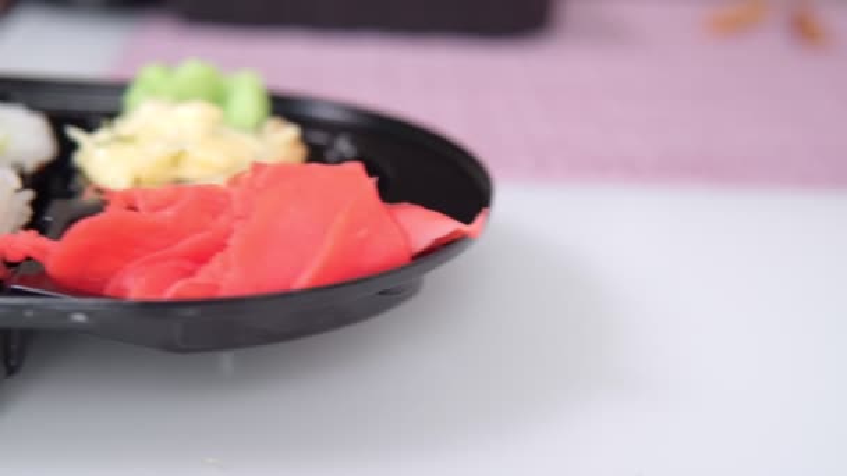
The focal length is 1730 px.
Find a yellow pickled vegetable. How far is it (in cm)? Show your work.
Position in the image: (180, 145)
Edge pixels: (77, 151), (302, 142)
Apparent span = sqrt((302 - 77)^2 + (151 - 142)^2) = 225 px
Actual span: about 5.2 cm
Distance from the camera = focal length * actual span / apparent span = 1730 * 5.2 / 225 = 40.0 cm
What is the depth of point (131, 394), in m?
0.357
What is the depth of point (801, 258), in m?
0.436
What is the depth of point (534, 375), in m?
0.371
